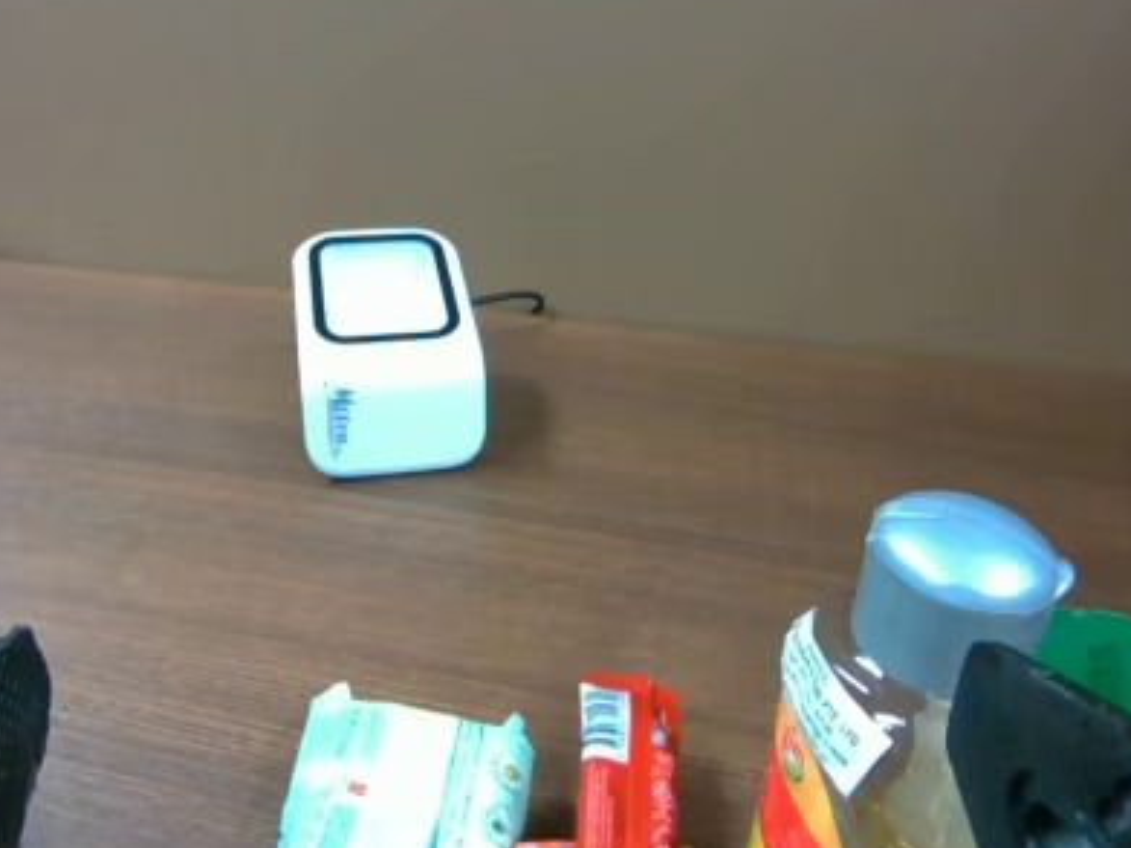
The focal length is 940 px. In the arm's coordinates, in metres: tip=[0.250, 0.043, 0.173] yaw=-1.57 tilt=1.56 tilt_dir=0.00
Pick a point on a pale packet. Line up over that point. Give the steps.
Pale packet: at (409, 777)
Going straight down, the gripper lands: below the picture
Offset right in the picture ≈ -0.022 m
Offset up in the picture ≈ 0.118 m
Picture right, in the arm's axes = (cos(yaw), sin(yaw)) = (cos(-1.57), sin(-1.57)) = (0.001, -1.000)
Picture up, in the arm's axes = (-sin(yaw), cos(yaw)) = (1.000, 0.001)
Move = offset right × picture right + offset up × picture up = -0.022 × (0.001, -1.000) + 0.118 × (1.000, 0.001) = (0.118, 0.022) m
New position = tip + move = (0.250, 0.043) + (0.118, 0.022) = (0.368, 0.065) m
Length of the move = √(0.118² + 0.022²) = 0.120 m
Lined up already (within 0.02 m)? 0.120 ≥ 0.02, so no
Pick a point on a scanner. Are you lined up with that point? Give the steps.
Scanner: at (386, 354)
Going straight down, the gripper lands: below the picture
Offset right in the picture ≈ -0.054 m
Offset up in the picture ≈ 0.336 m
Picture right, in the arm's axes = (cos(yaw), sin(yaw)) = (cos(-1.57), sin(-1.57)) = (0.001, -1.000)
Picture up, in the arm's axes = (-sin(yaw), cos(yaw)) = (1.000, 0.001)
Move = offset right × picture right + offset up × picture up = -0.054 × (0.001, -1.000) + 0.336 × (1.000, 0.001) = (0.336, 0.054) m
New position = tip + move = (0.250, 0.043) + (0.336, 0.054) = (0.586, 0.097) m
Length of the move = √(0.336² + 0.054²) = 0.340 m
Lined up (within 0.02 m)? 0.340 ≥ 0.02, so no
